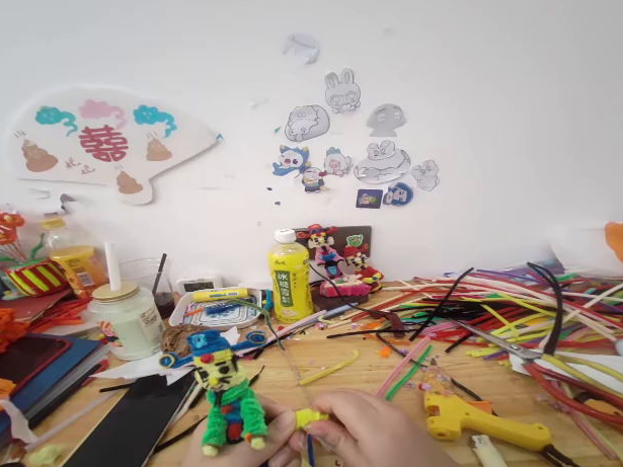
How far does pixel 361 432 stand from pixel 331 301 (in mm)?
349

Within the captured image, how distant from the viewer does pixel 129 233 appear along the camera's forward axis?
595 mm

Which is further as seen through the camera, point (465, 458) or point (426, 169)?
point (426, 169)

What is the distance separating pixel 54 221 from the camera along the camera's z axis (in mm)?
546

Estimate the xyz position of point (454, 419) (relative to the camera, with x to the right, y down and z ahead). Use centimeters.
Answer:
(14.3, 24.7, 30.4)

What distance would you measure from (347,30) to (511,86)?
0.882 feet

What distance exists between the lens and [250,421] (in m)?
0.20

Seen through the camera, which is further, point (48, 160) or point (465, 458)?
point (48, 160)

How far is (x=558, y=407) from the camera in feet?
1.11

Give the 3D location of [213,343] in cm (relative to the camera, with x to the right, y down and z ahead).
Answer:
(-6.9, 10.4, 22.1)

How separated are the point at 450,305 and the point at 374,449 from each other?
0.36 meters

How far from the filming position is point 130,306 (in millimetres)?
424

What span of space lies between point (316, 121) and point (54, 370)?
58.3 centimetres

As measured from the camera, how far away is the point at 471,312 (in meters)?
0.49

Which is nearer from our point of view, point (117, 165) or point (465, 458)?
point (465, 458)

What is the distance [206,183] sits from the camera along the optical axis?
0.55 m

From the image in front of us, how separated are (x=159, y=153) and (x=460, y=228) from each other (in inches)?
21.44

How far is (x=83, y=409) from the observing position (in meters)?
0.36

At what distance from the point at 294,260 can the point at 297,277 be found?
0.04 meters

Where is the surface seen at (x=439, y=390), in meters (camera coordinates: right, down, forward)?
(0.143, 0.233, 0.343)

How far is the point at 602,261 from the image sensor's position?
56.0 centimetres
